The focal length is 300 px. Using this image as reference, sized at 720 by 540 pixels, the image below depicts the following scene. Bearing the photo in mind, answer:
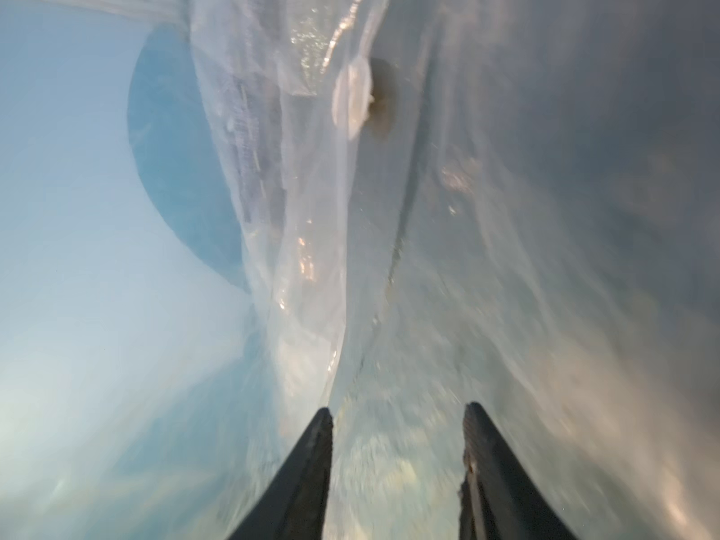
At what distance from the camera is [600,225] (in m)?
0.100

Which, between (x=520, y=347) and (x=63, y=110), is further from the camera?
(x=63, y=110)

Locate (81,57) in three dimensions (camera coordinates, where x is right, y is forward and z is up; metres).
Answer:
(-0.480, 0.561, 0.344)

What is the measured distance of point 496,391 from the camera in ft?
0.498

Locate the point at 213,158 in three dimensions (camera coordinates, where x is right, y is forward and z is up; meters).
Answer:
(-0.308, 0.668, 0.223)

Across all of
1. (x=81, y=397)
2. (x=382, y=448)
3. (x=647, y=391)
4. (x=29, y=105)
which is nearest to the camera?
(x=647, y=391)

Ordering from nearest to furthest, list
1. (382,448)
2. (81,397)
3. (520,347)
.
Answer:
(520,347), (382,448), (81,397)

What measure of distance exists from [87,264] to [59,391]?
222 mm

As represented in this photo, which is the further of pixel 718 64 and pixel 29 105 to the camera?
pixel 29 105

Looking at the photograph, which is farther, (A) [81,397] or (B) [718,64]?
(A) [81,397]

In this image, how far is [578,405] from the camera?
116 millimetres

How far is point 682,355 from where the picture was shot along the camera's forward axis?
8.6cm

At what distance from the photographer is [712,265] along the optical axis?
7.8cm

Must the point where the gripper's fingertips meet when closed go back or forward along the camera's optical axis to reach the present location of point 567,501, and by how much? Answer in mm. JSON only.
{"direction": "forward", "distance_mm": 30}

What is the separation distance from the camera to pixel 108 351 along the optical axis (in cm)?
63.2

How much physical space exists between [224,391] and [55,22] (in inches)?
27.87

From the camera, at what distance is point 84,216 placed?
58.7 cm

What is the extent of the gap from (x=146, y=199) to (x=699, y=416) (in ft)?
2.507

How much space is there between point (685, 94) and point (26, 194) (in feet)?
2.639

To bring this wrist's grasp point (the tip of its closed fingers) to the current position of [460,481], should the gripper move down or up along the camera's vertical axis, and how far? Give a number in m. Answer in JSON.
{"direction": "down", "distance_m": 0.073}

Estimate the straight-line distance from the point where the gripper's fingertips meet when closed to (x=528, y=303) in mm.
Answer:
82

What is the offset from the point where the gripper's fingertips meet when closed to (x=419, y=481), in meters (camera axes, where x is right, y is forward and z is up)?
(0.036, 0.129, -0.098)

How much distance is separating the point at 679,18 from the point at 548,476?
165 mm

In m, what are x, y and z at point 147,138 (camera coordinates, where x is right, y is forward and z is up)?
(-0.404, 0.614, 0.236)

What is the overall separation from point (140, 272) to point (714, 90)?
0.768 meters

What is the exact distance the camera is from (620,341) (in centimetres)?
10.0

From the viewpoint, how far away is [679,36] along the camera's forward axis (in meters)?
0.076
